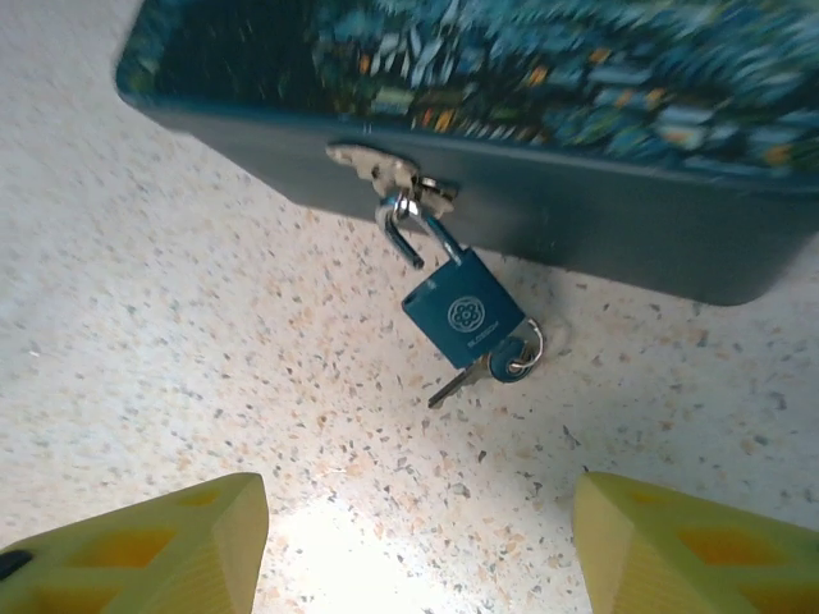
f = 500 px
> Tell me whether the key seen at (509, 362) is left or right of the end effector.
right
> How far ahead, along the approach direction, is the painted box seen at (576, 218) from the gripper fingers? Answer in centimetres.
3.4 cm
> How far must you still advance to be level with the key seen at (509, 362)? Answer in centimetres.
5.4 cm
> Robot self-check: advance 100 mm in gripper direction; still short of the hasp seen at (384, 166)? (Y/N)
N
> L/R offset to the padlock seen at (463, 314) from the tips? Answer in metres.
0.012 m right
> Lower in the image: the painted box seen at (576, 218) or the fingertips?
the fingertips
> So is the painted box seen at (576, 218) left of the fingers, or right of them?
right
